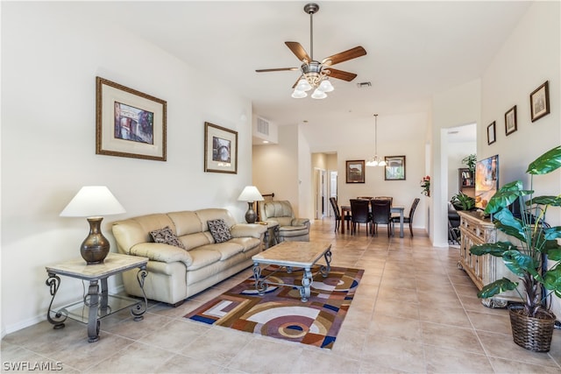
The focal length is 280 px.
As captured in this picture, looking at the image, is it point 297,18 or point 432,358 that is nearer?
point 432,358

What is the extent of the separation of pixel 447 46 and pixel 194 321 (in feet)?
14.9

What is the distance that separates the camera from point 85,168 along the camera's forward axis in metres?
2.90

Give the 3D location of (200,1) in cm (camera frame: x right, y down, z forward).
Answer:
(-80, -186, 278)

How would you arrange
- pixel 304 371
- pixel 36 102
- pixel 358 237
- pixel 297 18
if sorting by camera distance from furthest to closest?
pixel 358 237 > pixel 297 18 > pixel 36 102 > pixel 304 371

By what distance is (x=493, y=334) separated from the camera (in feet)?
7.71

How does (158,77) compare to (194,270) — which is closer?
(194,270)

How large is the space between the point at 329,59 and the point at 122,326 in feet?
10.6

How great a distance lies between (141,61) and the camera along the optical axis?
3523 mm

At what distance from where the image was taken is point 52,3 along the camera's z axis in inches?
104

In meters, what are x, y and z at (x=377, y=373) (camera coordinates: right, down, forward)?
(0.65, 1.24, 1.85)

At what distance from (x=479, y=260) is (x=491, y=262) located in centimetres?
31

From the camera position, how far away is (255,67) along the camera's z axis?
433 centimetres

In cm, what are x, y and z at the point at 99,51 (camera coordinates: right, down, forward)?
(-197, -148, 303)

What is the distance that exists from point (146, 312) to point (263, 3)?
333cm

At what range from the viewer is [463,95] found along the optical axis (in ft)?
17.1

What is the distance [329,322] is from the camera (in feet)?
8.39

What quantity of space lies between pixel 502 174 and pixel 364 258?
237 centimetres

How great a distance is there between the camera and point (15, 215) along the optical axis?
2363 millimetres

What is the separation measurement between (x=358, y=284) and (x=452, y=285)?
3.90ft

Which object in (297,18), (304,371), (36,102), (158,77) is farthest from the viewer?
(158,77)

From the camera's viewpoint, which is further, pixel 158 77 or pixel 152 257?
pixel 158 77

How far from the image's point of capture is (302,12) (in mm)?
2951
